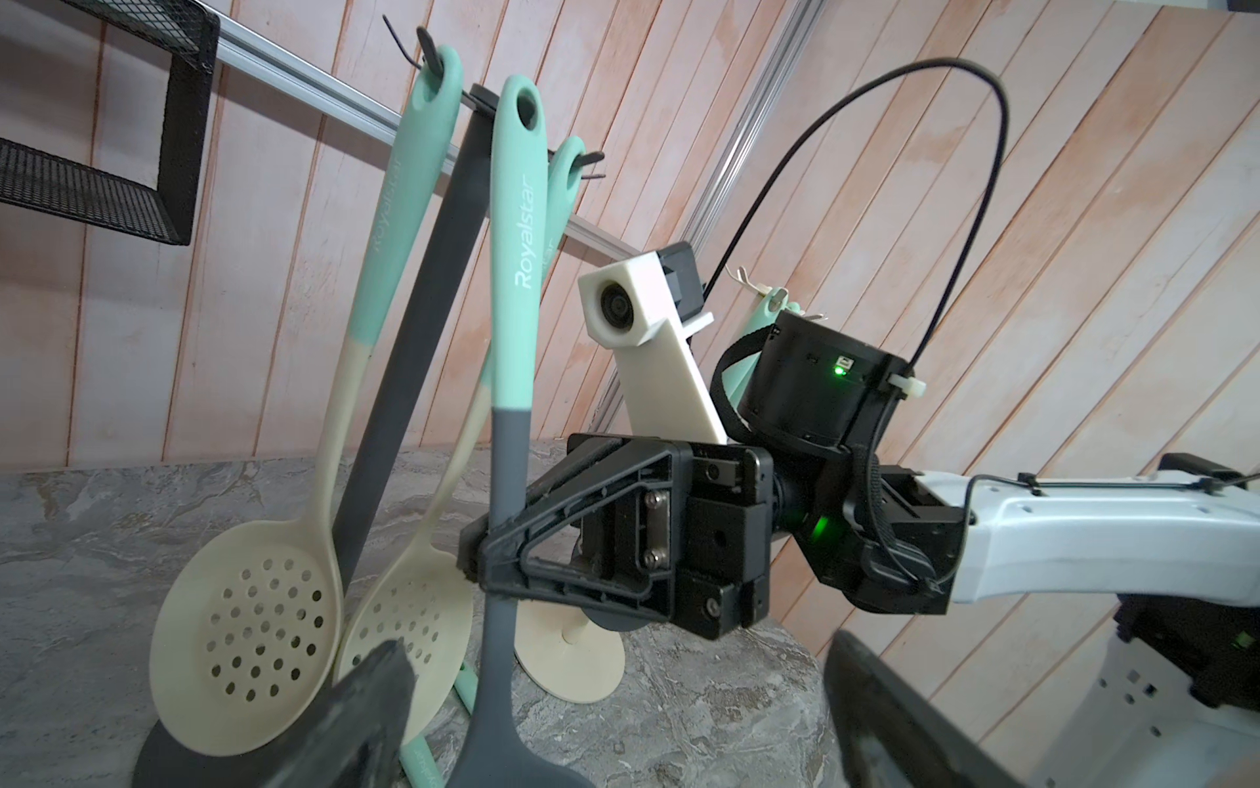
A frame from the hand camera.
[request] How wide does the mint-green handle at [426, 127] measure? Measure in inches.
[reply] Approx. 0.7 inches.
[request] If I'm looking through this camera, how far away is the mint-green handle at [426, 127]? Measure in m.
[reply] Approx. 0.154 meters.
